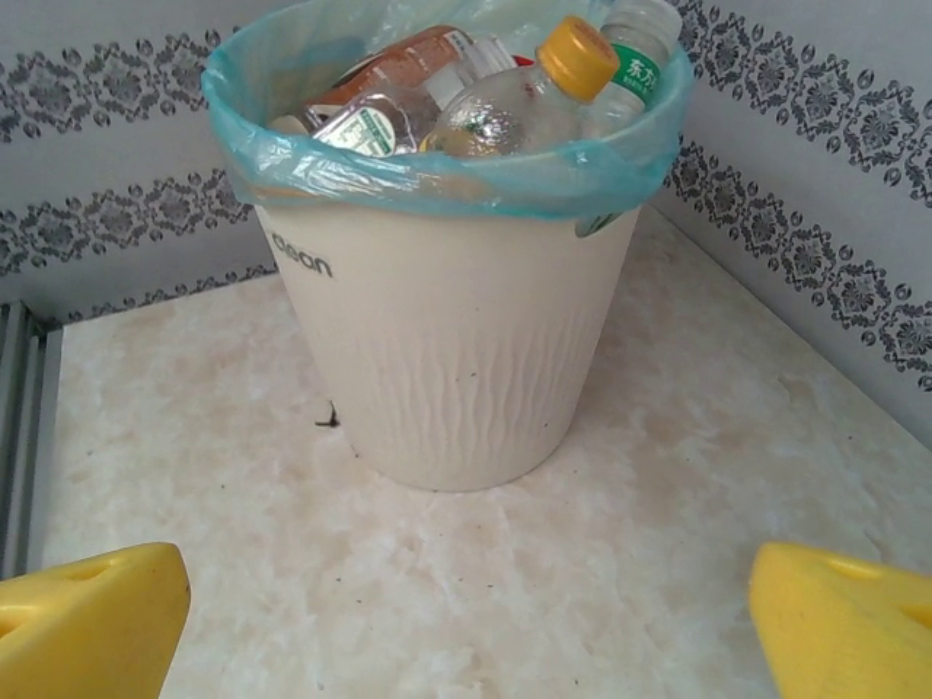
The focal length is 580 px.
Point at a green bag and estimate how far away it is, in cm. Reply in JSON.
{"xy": [439, 181], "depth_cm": 23.1}
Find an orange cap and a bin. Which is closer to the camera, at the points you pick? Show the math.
Orange cap: at (581, 56), depth ≈ 22.2 cm
Bin: at (453, 366), depth ≈ 33.7 cm
Depths: 22.2 < 33.7
Closer to the camera: orange cap
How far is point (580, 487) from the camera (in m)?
0.467
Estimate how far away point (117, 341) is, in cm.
58.3
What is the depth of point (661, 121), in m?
0.267
